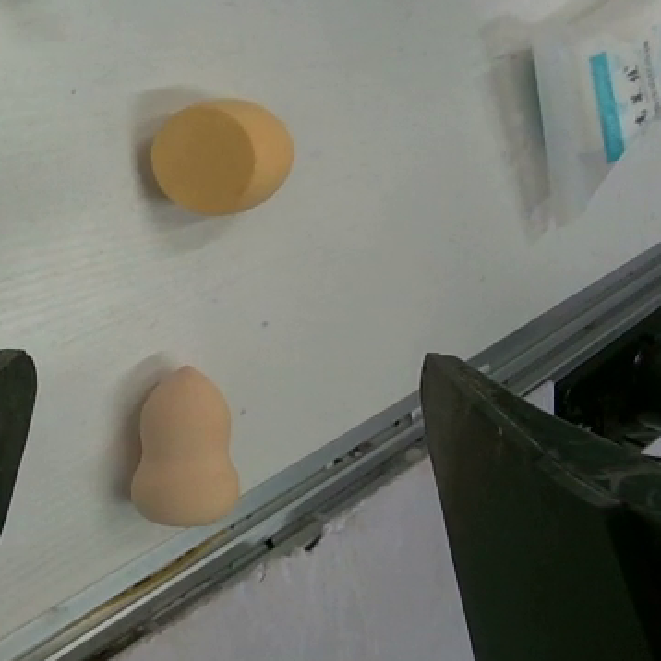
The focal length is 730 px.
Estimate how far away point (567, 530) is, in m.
0.080
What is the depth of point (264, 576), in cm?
32.1
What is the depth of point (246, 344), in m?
0.300
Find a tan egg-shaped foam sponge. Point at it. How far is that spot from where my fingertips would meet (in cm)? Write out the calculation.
Where the fingertips would meet: pixel (224, 367), depth ≈ 14.9 cm
Tan egg-shaped foam sponge: pixel (183, 480), depth ≈ 25.0 cm
Forward = object depth - fingertip depth = 25.0 - 14.9 = 10.1 cm
Right of the fingertips ≈ -1.8 cm
Down from the fingertips ≈ 5.0 cm
Distance = sqrt(forward^2 + right^2 + down^2) = sqrt(10.1^2 + (-1.8)^2 + 5.0^2) = 11.4 cm
